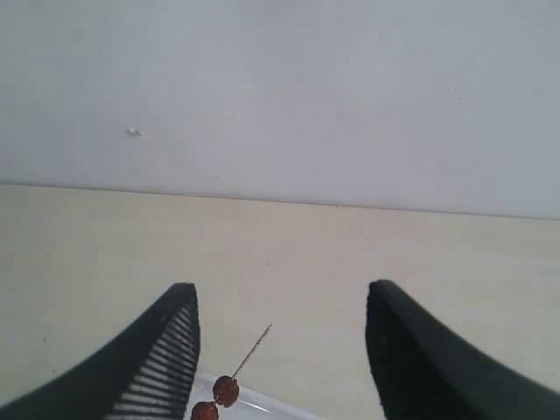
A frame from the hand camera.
> Hey, which is nearer the camera, the spot at <108, 297> or the spot at <555, 300>?
The spot at <555, 300> is closer.
> What distance is the spot at <214, 297> from the camera at?
51.6 centimetres or so.
> What's the camera's distance to the spot at <533, 63>?
About 34.4 centimetres.
